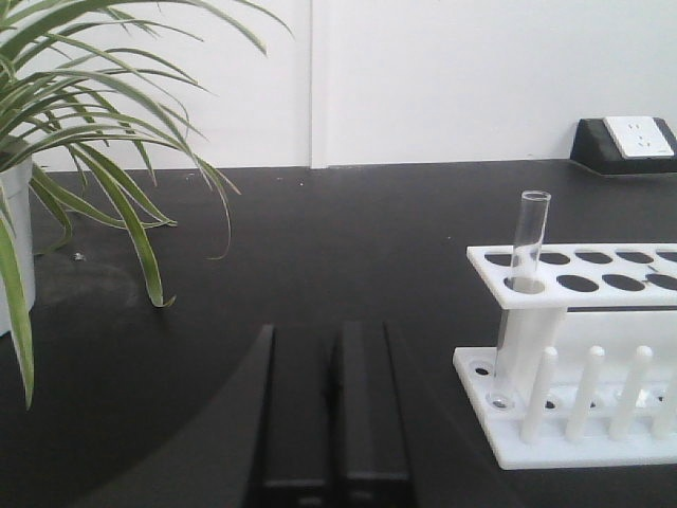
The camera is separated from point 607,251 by 14 in.
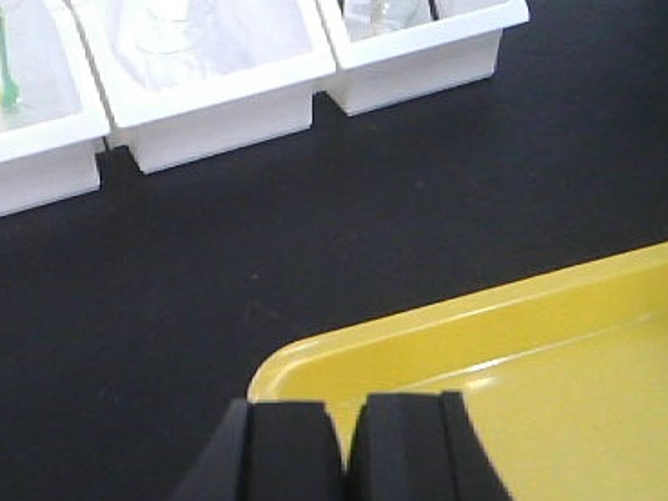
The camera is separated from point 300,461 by 4 in.
